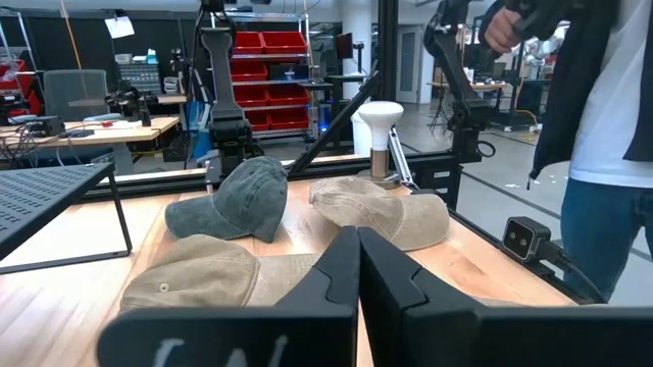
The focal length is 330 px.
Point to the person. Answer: (602, 153)
